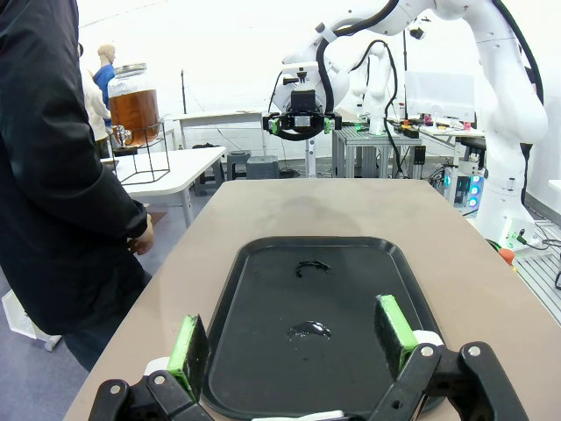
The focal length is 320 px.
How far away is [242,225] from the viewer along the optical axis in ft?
2.086

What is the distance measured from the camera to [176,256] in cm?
53.5

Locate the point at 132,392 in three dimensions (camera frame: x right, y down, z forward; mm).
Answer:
(-53, 63, 92)

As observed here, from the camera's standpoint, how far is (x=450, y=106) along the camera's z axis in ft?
6.771

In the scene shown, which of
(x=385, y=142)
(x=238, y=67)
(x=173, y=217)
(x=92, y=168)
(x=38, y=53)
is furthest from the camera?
(x=238, y=67)

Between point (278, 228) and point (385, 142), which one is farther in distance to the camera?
point (385, 142)

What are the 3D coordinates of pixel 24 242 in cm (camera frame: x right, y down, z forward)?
(-38.4, 4.0, 36.3)

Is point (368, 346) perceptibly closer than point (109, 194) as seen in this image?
Yes

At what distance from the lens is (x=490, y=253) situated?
48.4cm

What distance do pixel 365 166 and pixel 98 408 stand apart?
261.7 centimetres

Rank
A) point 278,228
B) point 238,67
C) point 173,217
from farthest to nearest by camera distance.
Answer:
point 238,67, point 173,217, point 278,228

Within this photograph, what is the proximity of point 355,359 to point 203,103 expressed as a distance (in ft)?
11.989

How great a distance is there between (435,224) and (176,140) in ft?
11.130

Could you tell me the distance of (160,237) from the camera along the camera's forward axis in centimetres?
259.8

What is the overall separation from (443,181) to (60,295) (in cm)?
277.3

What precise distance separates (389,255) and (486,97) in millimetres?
513

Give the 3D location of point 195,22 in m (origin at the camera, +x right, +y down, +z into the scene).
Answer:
(-0.976, -2.215, 3.089)

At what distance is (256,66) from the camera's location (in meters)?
3.302

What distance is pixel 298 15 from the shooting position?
10.051 ft

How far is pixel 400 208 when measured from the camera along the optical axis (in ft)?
2.231

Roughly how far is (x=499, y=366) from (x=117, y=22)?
4.340 meters

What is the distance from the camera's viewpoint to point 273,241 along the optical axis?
1.806ft

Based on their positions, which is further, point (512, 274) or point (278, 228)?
point (278, 228)
